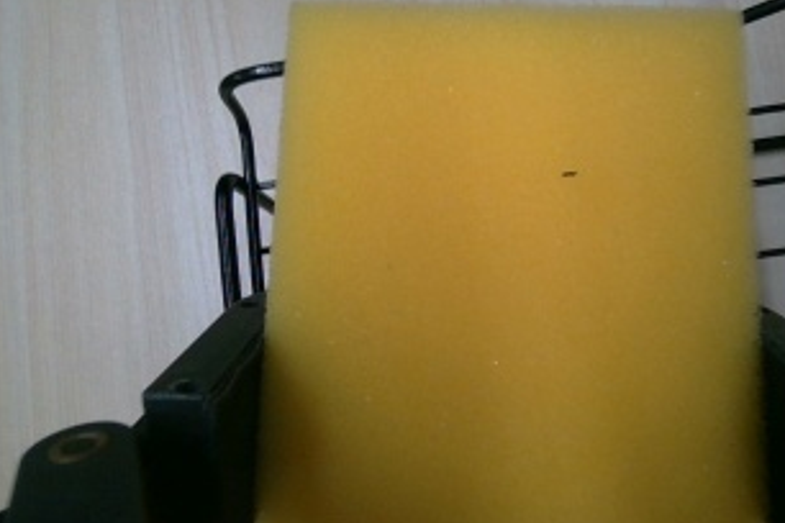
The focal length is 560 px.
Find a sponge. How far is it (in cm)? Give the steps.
Location: (511, 290)
Endpoints: (268, 294), (755, 294)
Size in the image = 755 - 268 = 487 px
Real size: about 6.6 cm
Depth = focal length * real size / size in the image = 560 * 6.6 / 487 = 7.6 cm
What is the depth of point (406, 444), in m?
0.07
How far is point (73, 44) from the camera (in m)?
0.19
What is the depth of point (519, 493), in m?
0.07
